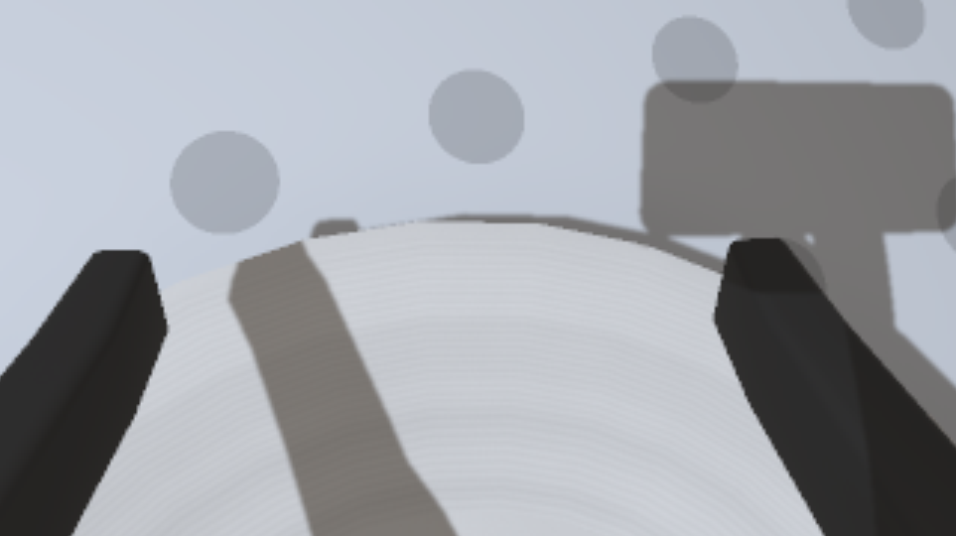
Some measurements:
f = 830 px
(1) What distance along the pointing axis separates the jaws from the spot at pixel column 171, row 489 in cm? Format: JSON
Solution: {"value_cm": 0.5}
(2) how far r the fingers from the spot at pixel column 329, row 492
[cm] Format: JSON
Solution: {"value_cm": 6.4}
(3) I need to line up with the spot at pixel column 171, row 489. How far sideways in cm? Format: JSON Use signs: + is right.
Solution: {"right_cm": -4.9}
